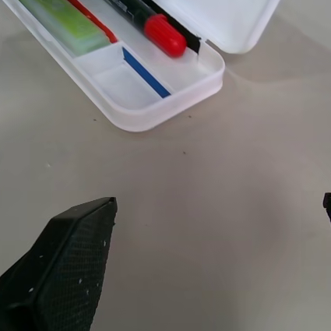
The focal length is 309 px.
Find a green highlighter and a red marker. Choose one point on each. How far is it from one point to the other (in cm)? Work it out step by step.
Green highlighter: at (61, 18), depth ≈ 20.7 cm
Red marker: at (156, 26), depth ≈ 21.6 cm
Difference in the image plane ≈ 6.4 cm
Depth difference = 21.6 - 20.7 = 0.9 cm
Total distance = √(difference in the image plane² + depth difference²) = √(6.4² + 0.9²) = 6.5 cm
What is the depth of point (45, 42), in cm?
20.7
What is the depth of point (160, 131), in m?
0.188
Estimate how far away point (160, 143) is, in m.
0.183
